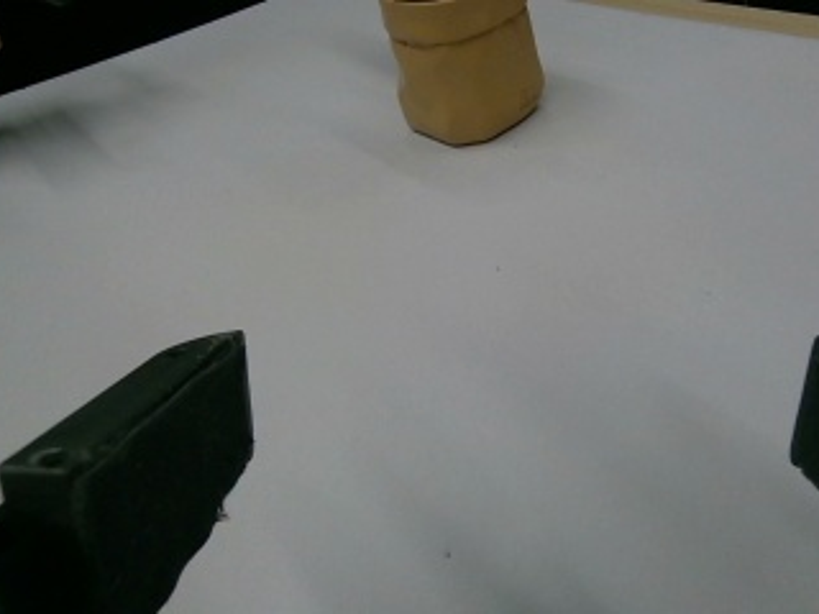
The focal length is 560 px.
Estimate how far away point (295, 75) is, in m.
0.430
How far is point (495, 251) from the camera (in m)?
0.243
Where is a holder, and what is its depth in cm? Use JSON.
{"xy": [461, 67], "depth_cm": 28.2}
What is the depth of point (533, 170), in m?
0.283
